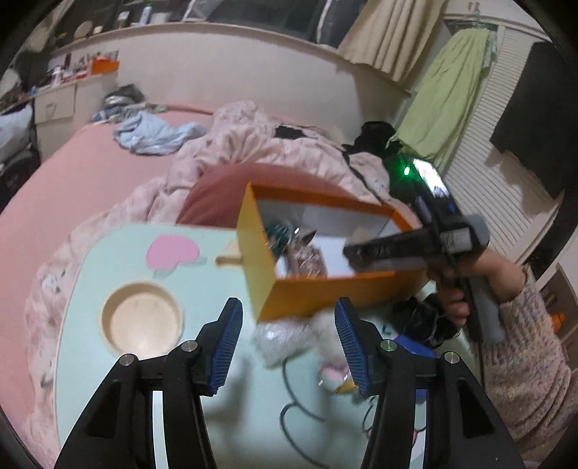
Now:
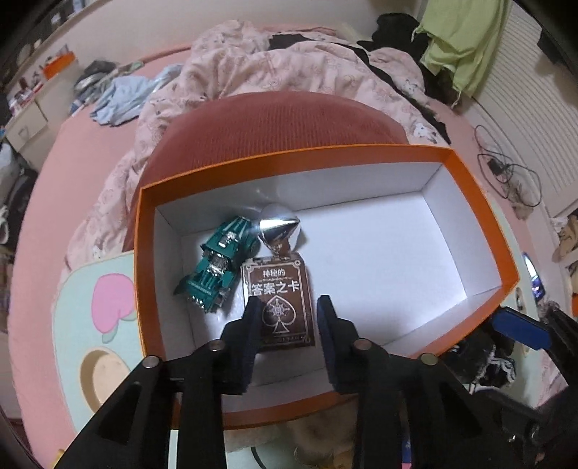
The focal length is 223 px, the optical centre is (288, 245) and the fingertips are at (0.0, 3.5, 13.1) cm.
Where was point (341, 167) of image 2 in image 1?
[342, 212]
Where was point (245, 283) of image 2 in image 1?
[289, 253]
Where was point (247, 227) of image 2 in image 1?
[286, 230]
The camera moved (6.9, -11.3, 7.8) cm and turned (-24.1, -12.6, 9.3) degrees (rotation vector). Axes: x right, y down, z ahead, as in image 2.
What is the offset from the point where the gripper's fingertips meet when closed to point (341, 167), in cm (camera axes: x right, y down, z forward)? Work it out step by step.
Match in image 1: (342, 212)
Lens distortion: small
Corrected for the turn = (342, 212) rotated by (24.1, 12.6, -9.3) degrees = (398, 78)
Shift in y = 78 - 167 = -89 px
Pixels from centre = 78 - 245 = -167 px
Depth = (focal length * move down - pixels from centre * move ahead) / shift = (223 * (-11.3) - (-167) * 7.8) / (-89) = (-2519.9 - (-1302.6)) / (-89) = -1217.3 / (-89) = 13.7 cm
Right of the camera ~ 3.5 cm
Down from the camera ~ -5.1 cm
From the fingertips = (right, down, depth) - fingertips = (3.5, -5.1, 13.7) - (0.0, 3.5, 13.1) = (3.5, -8.6, 0.6) cm
Is that point where the fingertips would close? no
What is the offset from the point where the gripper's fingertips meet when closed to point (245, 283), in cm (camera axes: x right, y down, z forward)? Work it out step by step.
Match in image 1: (289, 253)
Lens distortion: small
Corrected for the turn = (289, 253) rotated by (24.1, 12.6, -9.3) degrees = (335, 149)
Shift in y = 149 - 283 = -134 px
Pixels from centre = 149 - 245 = -96 px
Depth = (focal length * move down - pixels from centre * move ahead) / shift = (223 * (-11.3) - (-96) * 7.8) / (-134) = (-2519.9 - (-748.8)) / (-134) = -1771.1 / (-134) = 13.2 cm
Right of the camera = (x - centre x) * depth / focal length = (245 - 288) * 13.2 / 223 = -2.5 cm
Down from the camera = (y - centre y) * depth / focal length = (283 - 245) * 13.2 / 223 = 2.2 cm
From the fingertips = (right, down, depth) - fingertips = (-2.5, 2.2, 13.2) - (0.0, 3.5, 13.1) = (-2.5, -1.3, 0.1) cm
Is that point where the fingertips would close? maybe
